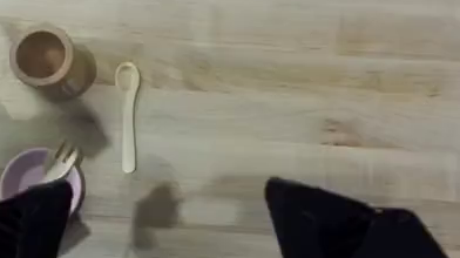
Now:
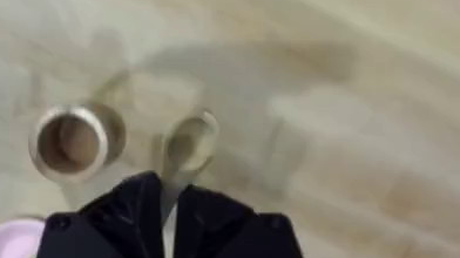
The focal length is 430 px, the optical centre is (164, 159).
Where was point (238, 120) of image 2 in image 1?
[183, 19]
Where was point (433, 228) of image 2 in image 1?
[391, 52]
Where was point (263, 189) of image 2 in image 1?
[224, 67]
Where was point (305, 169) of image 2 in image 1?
[254, 39]
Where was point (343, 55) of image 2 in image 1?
out of view
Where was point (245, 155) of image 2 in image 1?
[199, 44]
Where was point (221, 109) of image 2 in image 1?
[165, 16]
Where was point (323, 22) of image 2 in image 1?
out of view
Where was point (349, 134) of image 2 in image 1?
[278, 0]
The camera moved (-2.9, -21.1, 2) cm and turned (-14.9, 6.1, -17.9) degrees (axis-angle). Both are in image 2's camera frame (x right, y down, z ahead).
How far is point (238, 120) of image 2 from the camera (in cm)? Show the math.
Same point in image 1: (183, 19)
Lens distortion: small
Without the rotation = (183, 19) rotated by (14.9, -6.1, 17.9) degrees = (203, -109)
Parallax in y = -109 - 120 = -229 px
Pixels from centre = -109 - 159 = -268 px
Depth = (focal length × move down - pixels from centre × move ahead) / parallax = (430 × (-21.1) - (-268) × 2) / (-229) = (-9073 - (-536)) / (-229) = -8537 / (-229) = 37.3 cm
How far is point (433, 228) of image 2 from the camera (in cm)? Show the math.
Same point in image 1: (391, 52)
Lens distortion: small
Without the rotation = (391, 52) rotated by (14.9, -6.1, 17.9) degrees = (390, 8)
Parallax in y = 8 - 228 = -220 px
Pixels from centre = 8 - 159 = -151 px
Depth = (focal length × move down - pixels from centre × move ahead) / parallax = (430 × (-21.1) - (-151) × 2) / (-220) = (-9073 - (-302)) / (-220) = -8771 / (-220) = 39.9 cm
